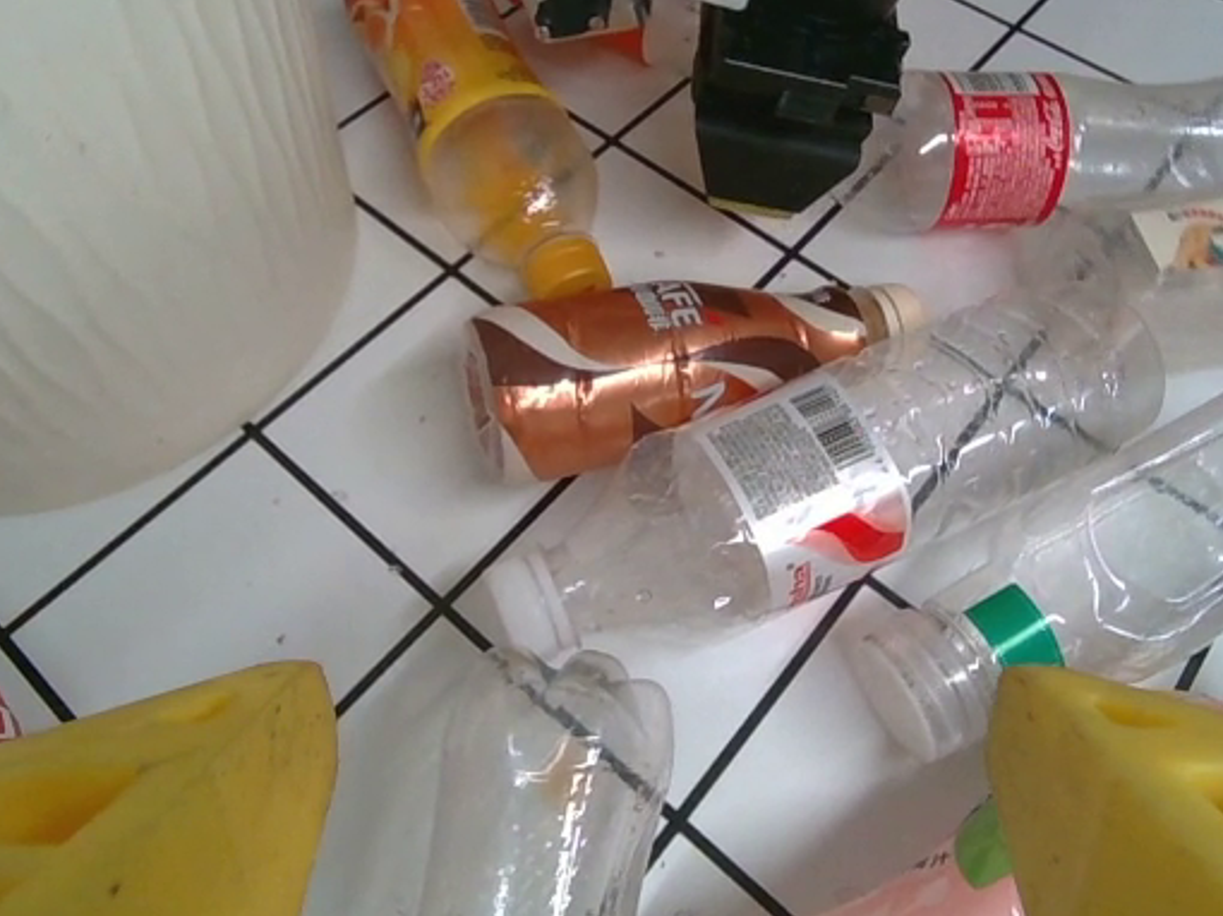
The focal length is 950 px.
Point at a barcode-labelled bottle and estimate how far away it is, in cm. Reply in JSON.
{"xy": [734, 516], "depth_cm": 26.7}
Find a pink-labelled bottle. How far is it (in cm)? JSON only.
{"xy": [958, 888], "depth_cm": 22.1}
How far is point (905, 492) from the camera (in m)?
0.276
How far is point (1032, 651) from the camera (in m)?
0.265
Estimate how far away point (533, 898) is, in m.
0.240
